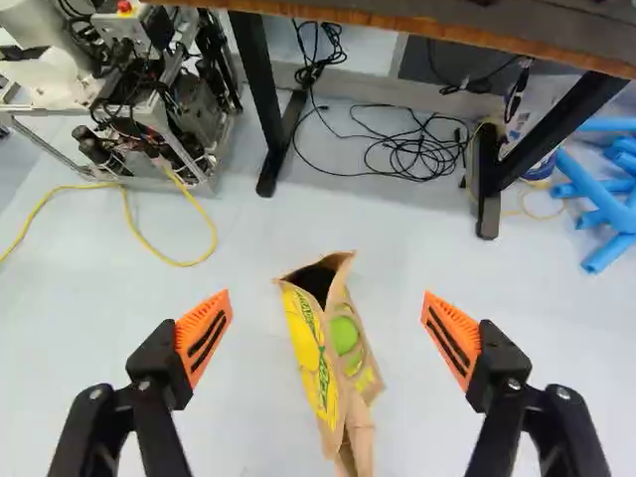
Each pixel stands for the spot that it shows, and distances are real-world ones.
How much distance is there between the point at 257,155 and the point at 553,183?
1.25 metres

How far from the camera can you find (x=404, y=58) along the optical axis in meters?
0.95

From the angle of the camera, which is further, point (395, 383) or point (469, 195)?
point (469, 195)

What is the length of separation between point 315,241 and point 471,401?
79.2 cm

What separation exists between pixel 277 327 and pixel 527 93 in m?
1.15

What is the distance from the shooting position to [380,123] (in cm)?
109.9

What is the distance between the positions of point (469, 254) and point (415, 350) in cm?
40.8

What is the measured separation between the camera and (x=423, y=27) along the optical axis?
349 millimetres

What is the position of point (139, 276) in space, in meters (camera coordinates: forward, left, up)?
(0.846, 0.672, -0.105)

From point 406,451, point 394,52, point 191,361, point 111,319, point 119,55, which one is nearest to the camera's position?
point 191,361

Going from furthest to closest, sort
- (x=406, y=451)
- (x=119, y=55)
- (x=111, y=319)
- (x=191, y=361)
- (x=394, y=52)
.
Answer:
(x=394, y=52)
(x=111, y=319)
(x=406, y=451)
(x=119, y=55)
(x=191, y=361)

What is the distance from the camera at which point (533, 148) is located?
710 mm

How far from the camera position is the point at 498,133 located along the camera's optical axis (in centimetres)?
101.5

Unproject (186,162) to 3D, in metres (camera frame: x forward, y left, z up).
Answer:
(0.727, 0.432, 0.262)

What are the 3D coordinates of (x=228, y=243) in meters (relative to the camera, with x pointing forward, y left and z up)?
(0.891, 0.371, 0.013)

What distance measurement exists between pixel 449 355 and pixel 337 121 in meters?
1.16

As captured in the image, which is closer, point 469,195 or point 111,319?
point 111,319

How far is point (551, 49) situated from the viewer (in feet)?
1.09

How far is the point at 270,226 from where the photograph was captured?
0.92 m

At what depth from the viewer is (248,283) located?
0.84 m

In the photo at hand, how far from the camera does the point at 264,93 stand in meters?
0.73

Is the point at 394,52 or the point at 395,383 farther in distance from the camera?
the point at 394,52

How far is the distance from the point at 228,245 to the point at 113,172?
510 millimetres
